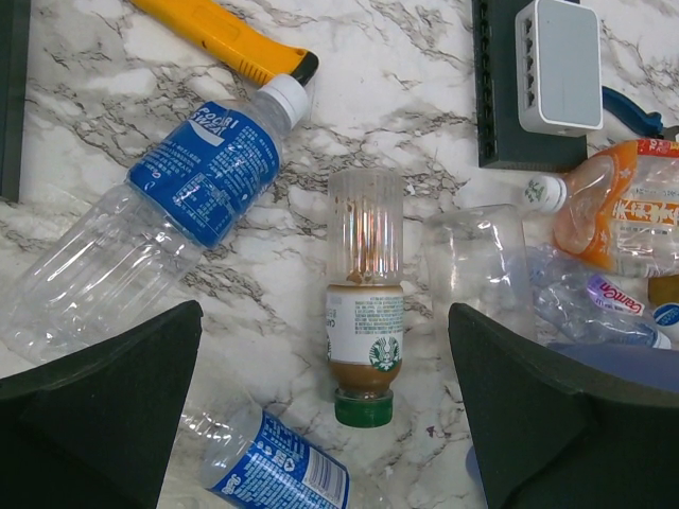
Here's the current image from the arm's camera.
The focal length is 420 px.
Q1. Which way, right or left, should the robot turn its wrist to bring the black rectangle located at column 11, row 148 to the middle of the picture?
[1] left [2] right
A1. [1] left

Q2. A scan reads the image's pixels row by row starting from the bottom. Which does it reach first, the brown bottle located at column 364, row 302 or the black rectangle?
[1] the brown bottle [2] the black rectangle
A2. [1] the brown bottle

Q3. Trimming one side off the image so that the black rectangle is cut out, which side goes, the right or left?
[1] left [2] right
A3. [1] left

